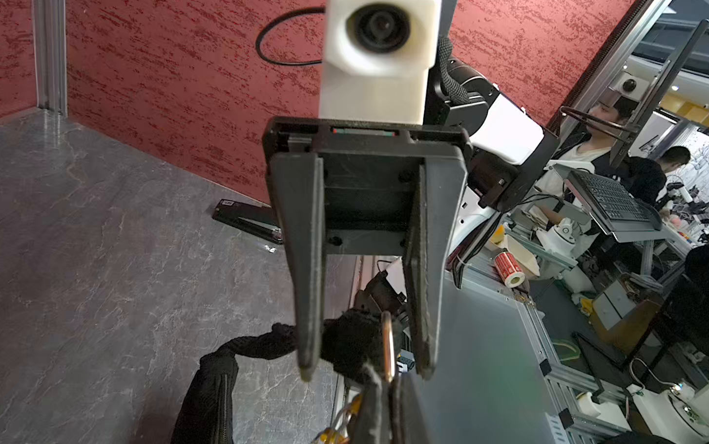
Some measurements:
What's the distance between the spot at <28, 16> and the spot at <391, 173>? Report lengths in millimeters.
880 mm
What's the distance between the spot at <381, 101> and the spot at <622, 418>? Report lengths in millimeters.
1011 mm
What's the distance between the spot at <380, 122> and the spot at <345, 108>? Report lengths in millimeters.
18 mm
